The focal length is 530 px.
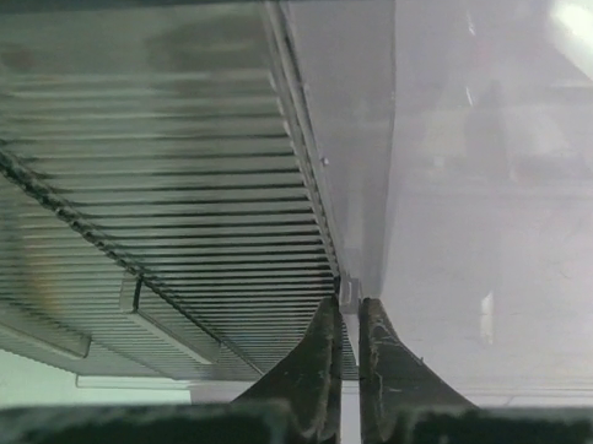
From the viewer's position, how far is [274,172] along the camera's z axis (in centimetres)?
10.5

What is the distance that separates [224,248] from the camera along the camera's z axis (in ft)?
0.44

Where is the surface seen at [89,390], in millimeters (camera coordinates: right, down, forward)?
(-113, 93, 301)

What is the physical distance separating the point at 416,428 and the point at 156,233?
10.6cm

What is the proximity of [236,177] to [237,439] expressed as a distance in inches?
3.06

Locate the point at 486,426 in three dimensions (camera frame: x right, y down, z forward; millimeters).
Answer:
(12, 13, 32)

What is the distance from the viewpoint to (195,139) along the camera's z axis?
0.10 meters

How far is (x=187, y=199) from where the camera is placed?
116 mm

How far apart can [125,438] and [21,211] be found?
0.345ft

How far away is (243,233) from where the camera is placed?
128 mm

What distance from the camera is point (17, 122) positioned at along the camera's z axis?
3.79 inches

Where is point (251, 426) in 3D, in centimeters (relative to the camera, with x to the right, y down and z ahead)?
(-0.3, 1.3, 3.4)

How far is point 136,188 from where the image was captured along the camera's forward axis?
11.3cm

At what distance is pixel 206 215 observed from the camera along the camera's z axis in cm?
12.1

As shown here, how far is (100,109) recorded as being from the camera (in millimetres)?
92
